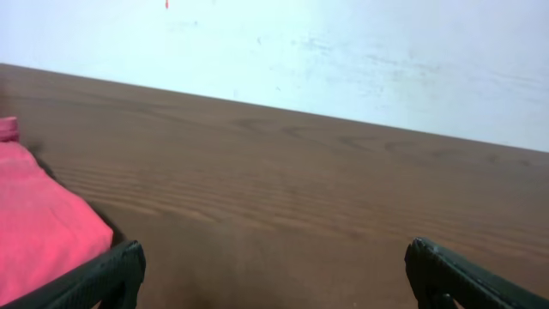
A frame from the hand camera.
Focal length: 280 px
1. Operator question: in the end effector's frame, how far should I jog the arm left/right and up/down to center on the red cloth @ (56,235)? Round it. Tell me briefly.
Move 17cm left and 8cm down.
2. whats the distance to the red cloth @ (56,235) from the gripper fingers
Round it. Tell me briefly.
The red cloth @ (56,235) sits 21cm from the gripper's fingertips.
